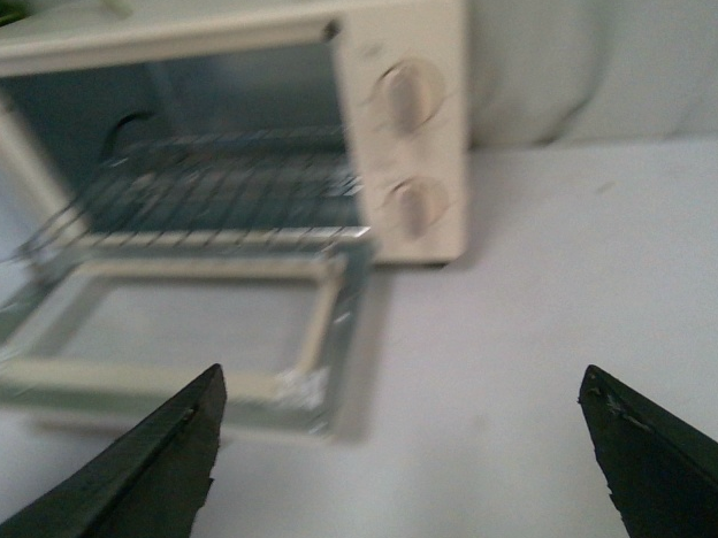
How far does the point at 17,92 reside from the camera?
0.33 meters

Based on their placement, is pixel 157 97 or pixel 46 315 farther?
pixel 157 97

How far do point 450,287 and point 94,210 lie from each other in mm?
311

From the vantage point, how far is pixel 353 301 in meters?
0.30

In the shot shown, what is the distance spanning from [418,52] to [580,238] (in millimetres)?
224

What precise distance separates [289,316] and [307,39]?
0.645 ft

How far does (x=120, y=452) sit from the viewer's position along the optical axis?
7.0cm

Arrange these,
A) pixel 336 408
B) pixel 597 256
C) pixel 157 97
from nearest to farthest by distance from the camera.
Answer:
1. pixel 336 408
2. pixel 597 256
3. pixel 157 97

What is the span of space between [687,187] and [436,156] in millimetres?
279

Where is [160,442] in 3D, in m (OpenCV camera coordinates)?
(-0.032, 0.028, 0.072)

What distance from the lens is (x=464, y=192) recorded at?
0.30 meters

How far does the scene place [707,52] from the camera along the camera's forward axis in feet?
1.32

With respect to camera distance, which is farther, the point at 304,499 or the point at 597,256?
the point at 597,256

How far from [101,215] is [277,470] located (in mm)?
282

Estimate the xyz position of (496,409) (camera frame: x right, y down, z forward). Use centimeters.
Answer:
(8.2, 8.5, 27.3)

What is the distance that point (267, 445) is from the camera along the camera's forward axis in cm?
27.5

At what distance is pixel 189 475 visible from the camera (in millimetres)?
81

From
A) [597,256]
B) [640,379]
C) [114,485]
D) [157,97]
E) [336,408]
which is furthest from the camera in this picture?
[157,97]

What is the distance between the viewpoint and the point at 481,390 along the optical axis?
285 millimetres

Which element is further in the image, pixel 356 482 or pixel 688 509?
pixel 356 482

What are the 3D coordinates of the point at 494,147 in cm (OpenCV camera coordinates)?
(14.8, -13.3, 50.4)

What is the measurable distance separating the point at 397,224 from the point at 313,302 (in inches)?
3.76

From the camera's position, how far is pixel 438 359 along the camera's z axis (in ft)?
1.01
